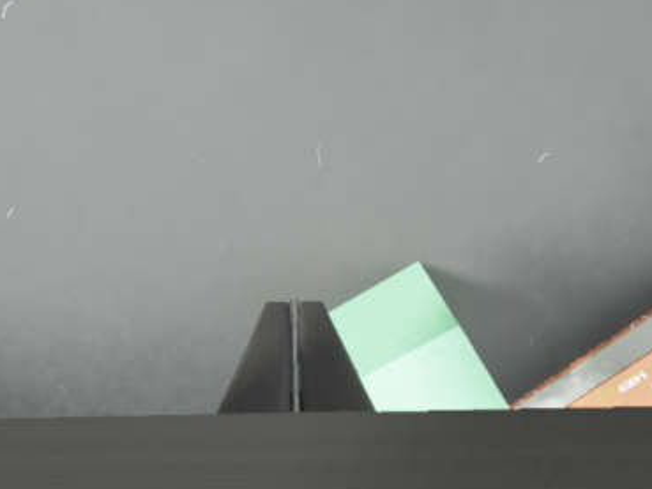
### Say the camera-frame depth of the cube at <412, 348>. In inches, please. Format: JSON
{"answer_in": 7.1}

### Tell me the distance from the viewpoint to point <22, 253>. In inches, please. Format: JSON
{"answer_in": 8.2}

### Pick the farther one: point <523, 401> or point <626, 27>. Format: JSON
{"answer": "point <523, 401>"}

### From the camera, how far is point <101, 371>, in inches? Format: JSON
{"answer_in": 9.1}

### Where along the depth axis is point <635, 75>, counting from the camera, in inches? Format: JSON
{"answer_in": 8.1}

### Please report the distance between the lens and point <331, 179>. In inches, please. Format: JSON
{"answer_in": 8.2}

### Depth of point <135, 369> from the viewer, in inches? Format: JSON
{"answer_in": 9.1}

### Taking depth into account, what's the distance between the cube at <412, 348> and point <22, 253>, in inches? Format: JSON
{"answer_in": 6.1}

